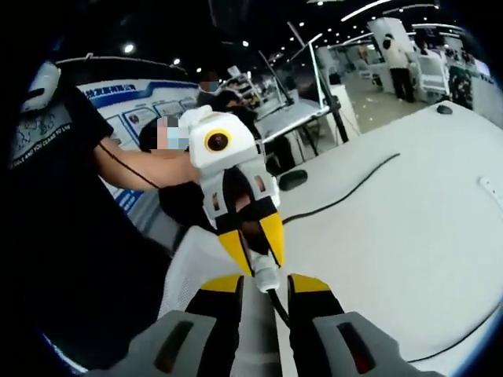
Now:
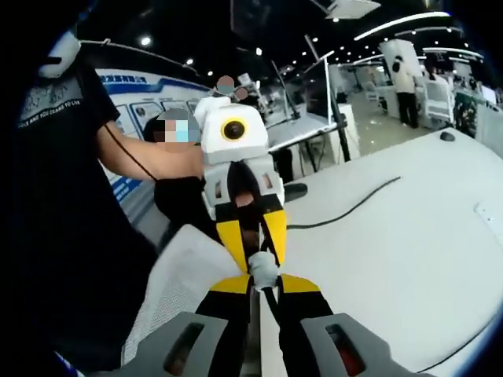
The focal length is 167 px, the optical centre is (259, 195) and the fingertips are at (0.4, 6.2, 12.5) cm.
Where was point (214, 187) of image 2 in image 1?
[212, 199]
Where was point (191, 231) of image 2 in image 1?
[199, 232]
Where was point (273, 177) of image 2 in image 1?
[266, 179]
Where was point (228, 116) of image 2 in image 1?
[210, 129]
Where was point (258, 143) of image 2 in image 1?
[246, 147]
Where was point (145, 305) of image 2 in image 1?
[166, 302]
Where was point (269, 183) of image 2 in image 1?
[263, 185]
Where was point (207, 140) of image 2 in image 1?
[194, 155]
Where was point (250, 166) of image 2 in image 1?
[242, 170]
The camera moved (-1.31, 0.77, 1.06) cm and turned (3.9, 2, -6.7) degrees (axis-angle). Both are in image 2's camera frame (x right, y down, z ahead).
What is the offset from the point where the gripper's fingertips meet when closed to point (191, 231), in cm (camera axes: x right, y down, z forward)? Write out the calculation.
In image 1: (199, 232)
Lens distortion: small
Corrected for the turn = (199, 232) rotated by (-3.9, -2, 6.7) degrees = (187, 237)
Shift in y = 237 - 231 = 6 px, too small to triangulate
Depth by eye ~ 31.2 cm
Right of the camera ~ -13.7 cm
Down from the camera ~ 7.3 cm
Offset = (right, down, depth) - fingertips = (-13.7, 7.3, 31.2) - (0.4, 6.2, 12.5) = (-14.1, 1.1, 18.7) cm
Between the fingers? no
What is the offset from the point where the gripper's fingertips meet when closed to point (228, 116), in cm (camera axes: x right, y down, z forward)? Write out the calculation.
In image 1: (210, 129)
Lens distortion: too large to triangulate
Depth by eye ~ 15.5 cm
Right of the camera ~ -3.2 cm
Down from the camera ~ -8.1 cm
Offset = (right, down, depth) - fingertips = (-3.2, -8.1, 15.5) - (0.4, 6.2, 12.5) = (-3.6, -14.3, 3.0) cm
Between the fingers? no
